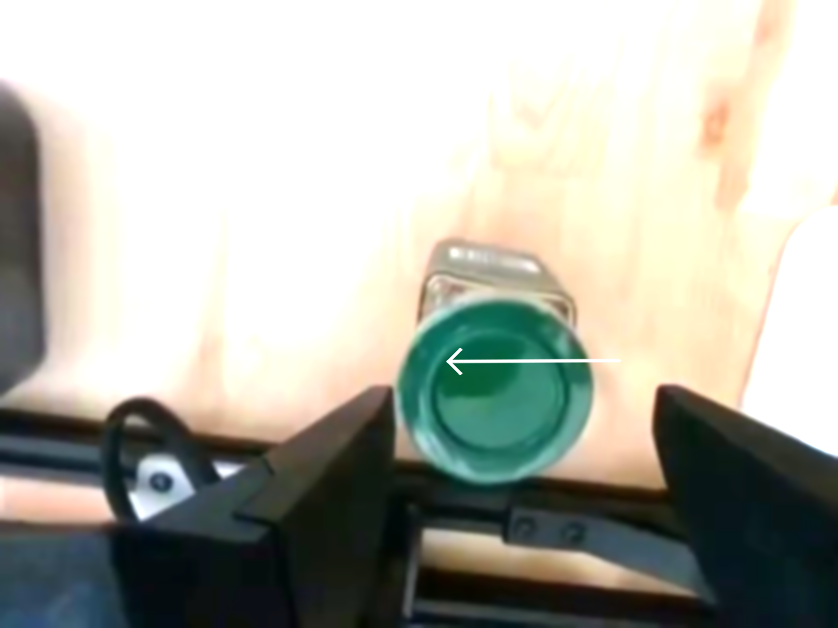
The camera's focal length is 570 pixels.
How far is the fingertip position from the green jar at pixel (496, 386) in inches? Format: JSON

{"result_in": 0.6}

